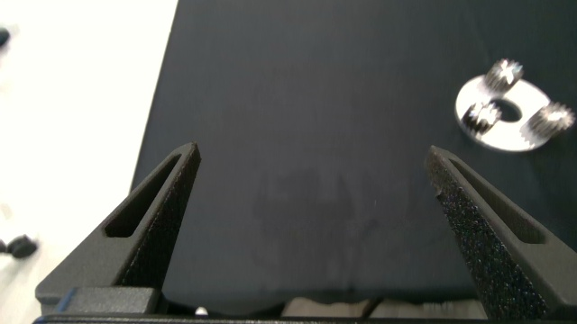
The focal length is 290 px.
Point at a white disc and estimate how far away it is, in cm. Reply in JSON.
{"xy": [505, 126], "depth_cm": 44.5}
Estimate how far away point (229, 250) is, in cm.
39.1
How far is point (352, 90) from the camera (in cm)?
50.1
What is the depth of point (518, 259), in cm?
7.4
